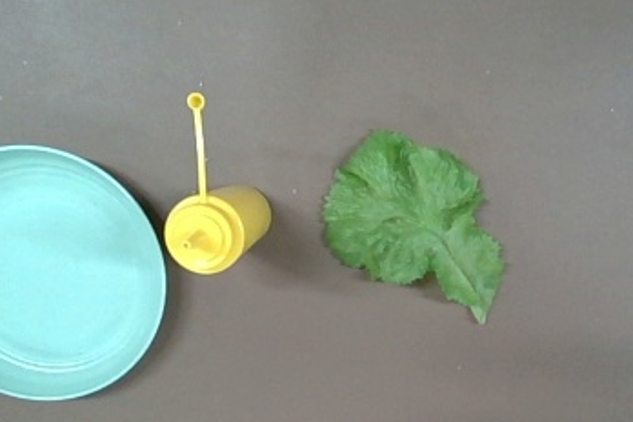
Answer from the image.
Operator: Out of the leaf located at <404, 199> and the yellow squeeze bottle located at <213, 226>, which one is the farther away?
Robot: the leaf
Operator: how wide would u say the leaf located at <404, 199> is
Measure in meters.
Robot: approximately 0.138 meters
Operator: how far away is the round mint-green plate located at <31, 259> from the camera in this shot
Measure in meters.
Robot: approximately 0.551 meters
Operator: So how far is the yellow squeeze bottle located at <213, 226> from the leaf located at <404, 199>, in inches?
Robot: approximately 6.8 inches
